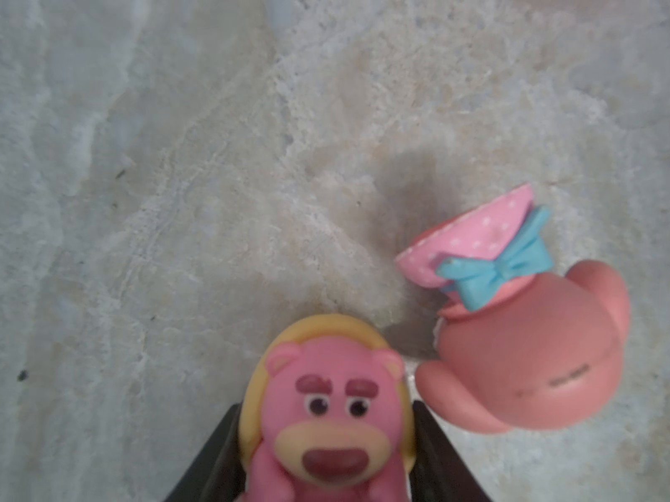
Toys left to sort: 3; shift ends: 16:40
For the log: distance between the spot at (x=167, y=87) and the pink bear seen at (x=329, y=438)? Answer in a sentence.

The distance is about 10.8 centimetres.

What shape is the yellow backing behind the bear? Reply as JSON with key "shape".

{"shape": "rounded"}

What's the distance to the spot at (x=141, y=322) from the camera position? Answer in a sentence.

The camera is 9.3 centimetres from the spot at (x=141, y=322).

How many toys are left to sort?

3 toys

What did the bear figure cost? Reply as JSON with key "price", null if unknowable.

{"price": null}

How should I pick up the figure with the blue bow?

Grip it gently around its rounded pink body, avoiding the bow and the polka-dot part.

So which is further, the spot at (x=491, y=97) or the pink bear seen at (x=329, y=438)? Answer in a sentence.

The spot at (x=491, y=97) lies farther out.

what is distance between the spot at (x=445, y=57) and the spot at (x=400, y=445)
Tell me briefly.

11.2 centimetres

